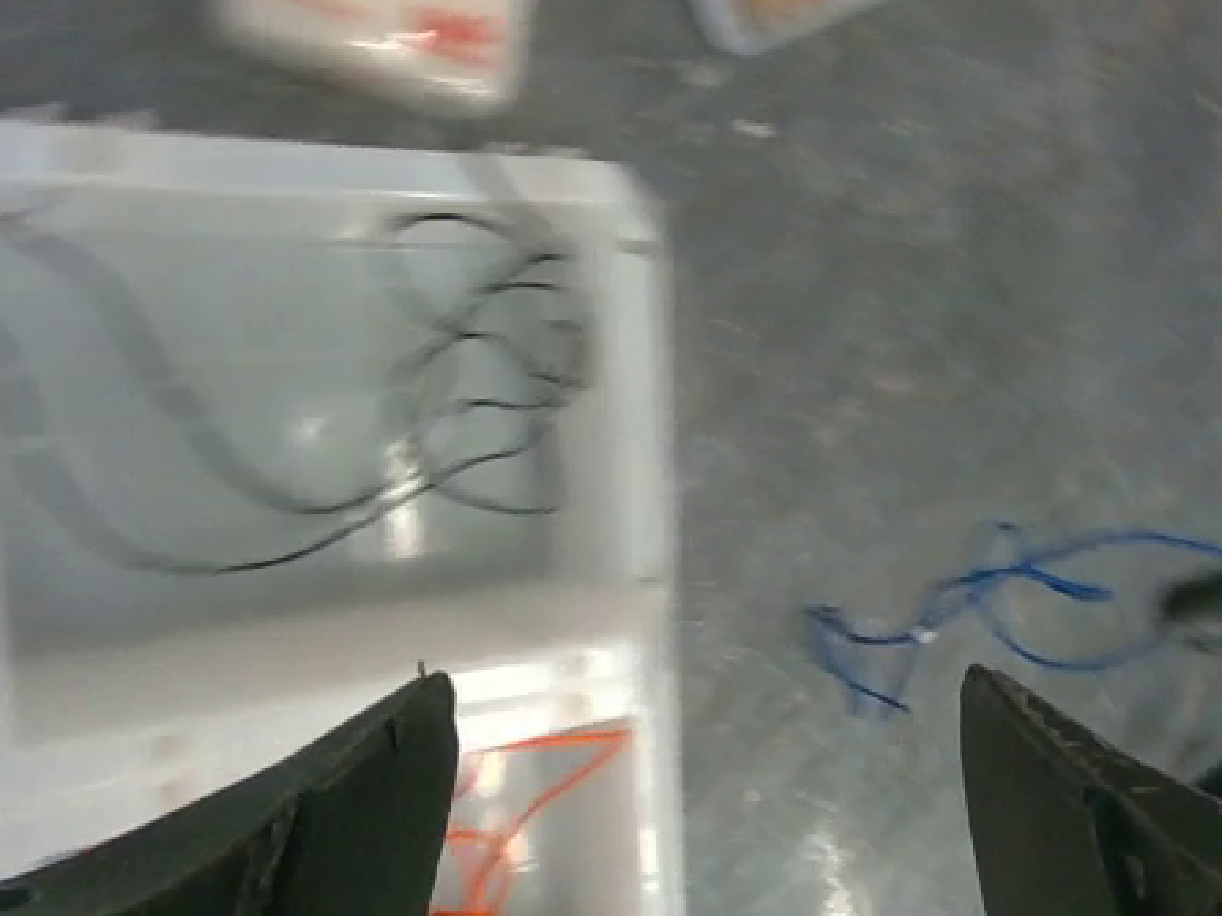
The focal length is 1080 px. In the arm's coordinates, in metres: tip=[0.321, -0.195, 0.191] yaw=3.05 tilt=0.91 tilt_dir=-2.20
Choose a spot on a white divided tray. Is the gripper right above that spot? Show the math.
White divided tray: at (140, 542)
Spot straight below the gripper: (352, 559)
Offset right in the image ≈ -0.051 m
Offset up in the image ≈ 0.007 m
Image right, in the arm's axes = (cos(yaw), sin(yaw)) = (cos(3.05), sin(3.05)) = (-0.996, 0.091)
Image up, in the arm's axes = (-sin(yaw), cos(yaw)) = (-0.091, -0.996)
Move = offset right * image right + offset up * image up = -0.051 * (-0.996, 0.091) + 0.007 * (-0.091, -0.996) = (0.050, -0.012) m
Goal = tip + move = (0.321, -0.195) + (0.050, -0.012) = (0.371, -0.207) m
Length of the move = sqrt(0.050^2 + (-0.012)^2) = 0.051 m
Lined up (within 0.02 m)? 0.051 >= 0.02, so no
